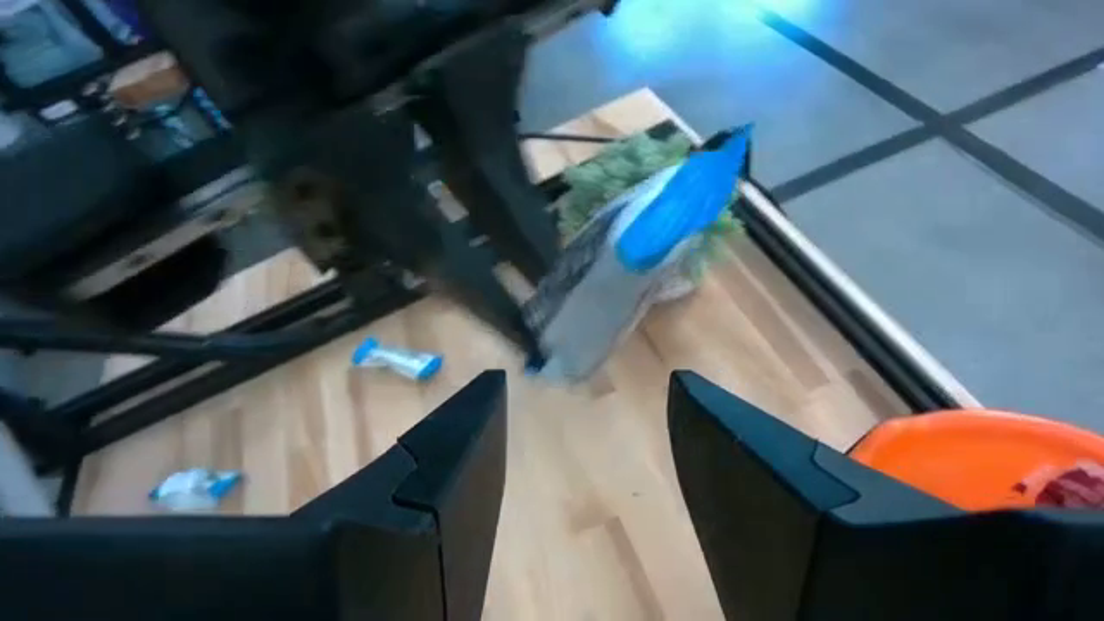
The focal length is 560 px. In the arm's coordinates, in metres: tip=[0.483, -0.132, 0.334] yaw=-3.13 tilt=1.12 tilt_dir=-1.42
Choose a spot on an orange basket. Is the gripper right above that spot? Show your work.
Orange basket: at (984, 457)
Going straight down, the gripper lands: below the picture
Gap right in the picture ≈ 0.160 m
Gap up in the picture ≈ 0.078 m
Picture right, in the arm's axes = (cos(yaw), sin(yaw)) = (cos(-3.13), sin(-3.13)) = (-1.000, -0.012)
Picture up, in the arm's axes = (-sin(yaw), cos(yaw)) = (0.012, -1.000)
Move = gap right * picture right + gap up * picture up = 0.160 * (-1.000, -0.012) + 0.078 * (0.012, -1.000) = (-0.159, -0.080) m
Target = tip + move = (0.483, -0.132) + (-0.159, -0.080) = (0.324, -0.212) m
Distance to move = sqrt((-0.159)^2 + (-0.080)^2) = 0.178 m
Lined up (within 0.02 m)? 0.178 >= 0.02, so no
